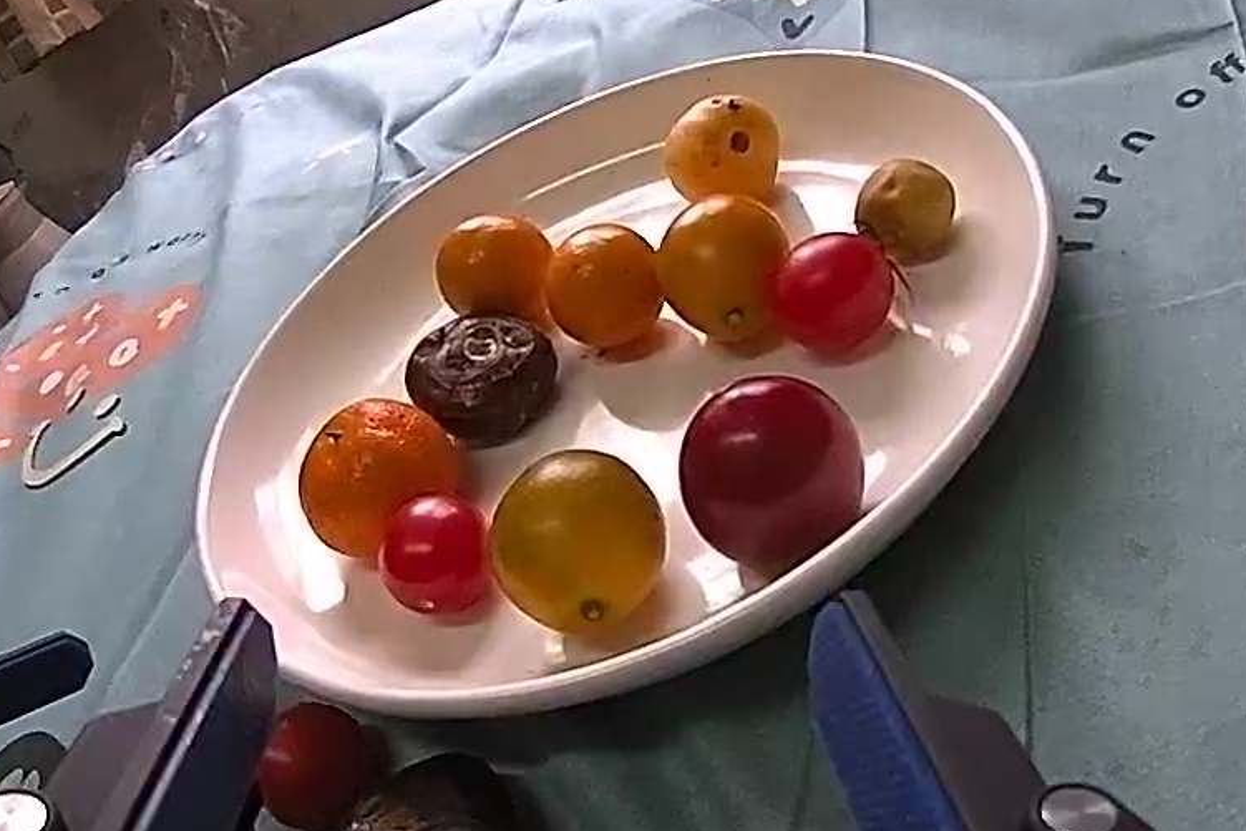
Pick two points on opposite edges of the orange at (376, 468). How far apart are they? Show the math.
True size ≈ 4.4 cm
Edges: (307, 522), (436, 422)
Size in the image = √((436 − 307)² + (522 − 422)²) = 163 px
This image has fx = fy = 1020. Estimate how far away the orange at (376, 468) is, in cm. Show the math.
Depth = focal length × true size ÷ size in the image = 1020 × 4.4 ÷ 163 = 27.5 cm
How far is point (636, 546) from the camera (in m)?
0.208
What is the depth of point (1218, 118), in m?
0.237
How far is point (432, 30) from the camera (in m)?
0.666
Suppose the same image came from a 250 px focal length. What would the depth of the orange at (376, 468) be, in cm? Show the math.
Depth = focal length × true size ÷ size in the image = 250 × 4.4 ÷ 163 = 6.7 cm
